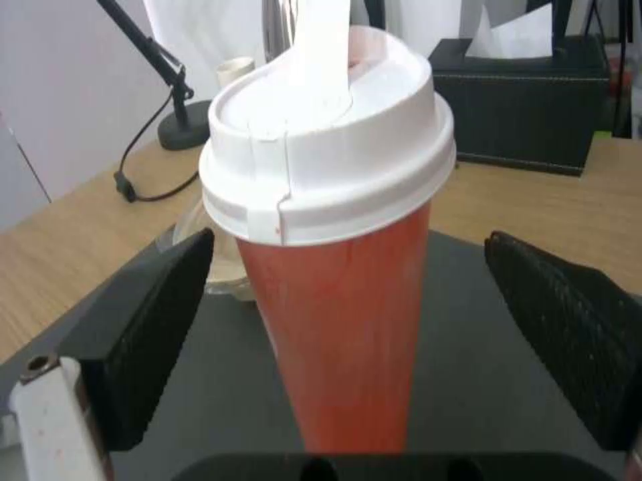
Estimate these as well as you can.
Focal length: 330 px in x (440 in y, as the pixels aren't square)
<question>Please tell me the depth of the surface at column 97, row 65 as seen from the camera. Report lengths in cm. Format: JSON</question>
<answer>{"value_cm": 80.2}</answer>
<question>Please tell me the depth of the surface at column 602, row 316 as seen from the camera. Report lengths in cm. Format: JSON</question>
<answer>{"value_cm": 7.4}</answer>
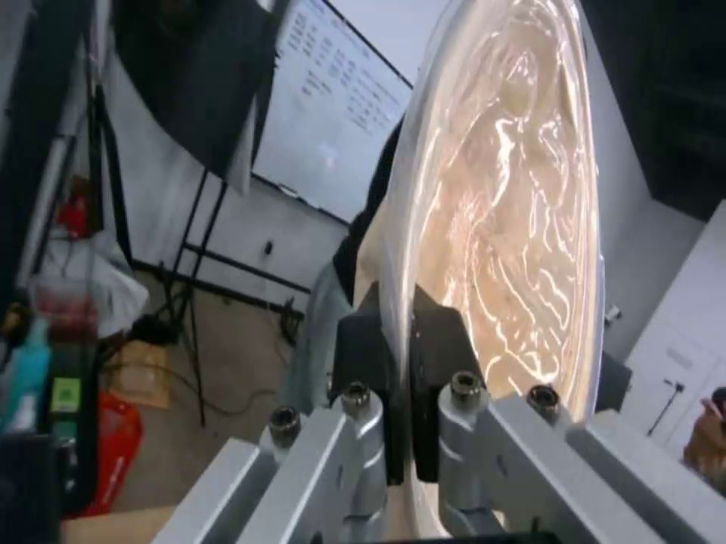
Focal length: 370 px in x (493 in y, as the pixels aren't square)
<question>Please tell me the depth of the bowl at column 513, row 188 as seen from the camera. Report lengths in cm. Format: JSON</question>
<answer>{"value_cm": 18.7}</answer>
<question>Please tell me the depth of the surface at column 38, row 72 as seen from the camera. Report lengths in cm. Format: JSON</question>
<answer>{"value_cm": 47.5}</answer>
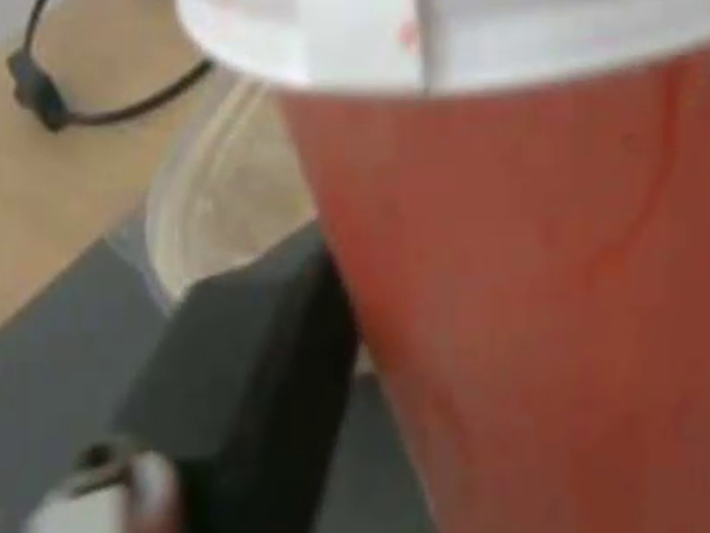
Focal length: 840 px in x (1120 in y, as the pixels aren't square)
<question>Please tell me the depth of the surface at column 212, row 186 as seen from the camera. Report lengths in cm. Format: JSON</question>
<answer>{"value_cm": 30.8}</answer>
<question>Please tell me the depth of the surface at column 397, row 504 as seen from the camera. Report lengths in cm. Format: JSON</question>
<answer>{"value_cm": 26.2}</answer>
